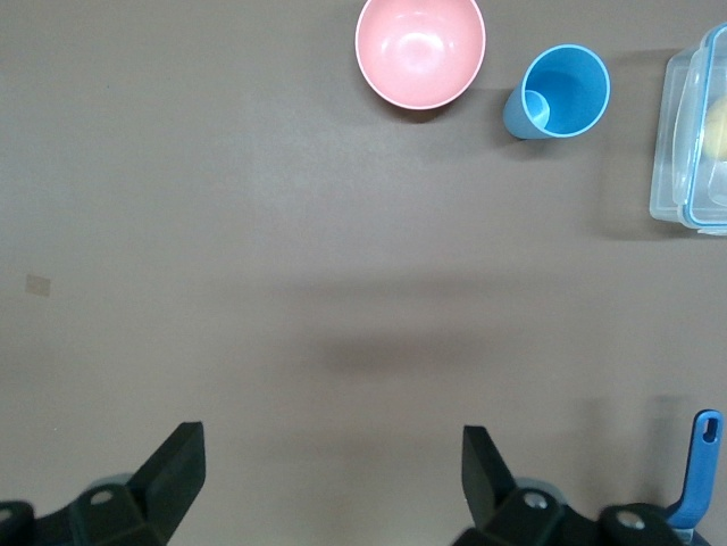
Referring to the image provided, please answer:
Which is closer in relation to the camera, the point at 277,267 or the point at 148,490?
the point at 148,490

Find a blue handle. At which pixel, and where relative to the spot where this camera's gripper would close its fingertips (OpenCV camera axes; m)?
(699, 466), offset (0.384, 0.156, 0.325)

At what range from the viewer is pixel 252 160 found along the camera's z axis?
1.721 ft

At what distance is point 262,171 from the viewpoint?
0.526 m

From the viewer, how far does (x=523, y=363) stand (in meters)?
0.562

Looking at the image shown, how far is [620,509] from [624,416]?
56.5 centimetres

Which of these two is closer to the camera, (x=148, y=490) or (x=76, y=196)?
(x=148, y=490)

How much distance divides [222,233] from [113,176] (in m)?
0.147

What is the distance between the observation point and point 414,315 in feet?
1.813

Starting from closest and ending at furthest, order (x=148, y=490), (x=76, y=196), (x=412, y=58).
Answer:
(x=148, y=490)
(x=412, y=58)
(x=76, y=196)

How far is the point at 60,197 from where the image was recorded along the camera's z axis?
0.533 meters

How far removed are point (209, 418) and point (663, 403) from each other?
1.956 ft

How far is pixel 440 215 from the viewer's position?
53.4cm

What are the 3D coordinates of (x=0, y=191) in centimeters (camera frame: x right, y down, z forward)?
(-44.7, -10.1, 53.2)

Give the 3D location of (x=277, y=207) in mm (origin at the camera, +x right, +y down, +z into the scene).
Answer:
(-107, -81, 533)

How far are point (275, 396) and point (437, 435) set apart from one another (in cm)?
21.9

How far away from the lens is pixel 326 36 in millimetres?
503

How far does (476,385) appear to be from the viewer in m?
0.567
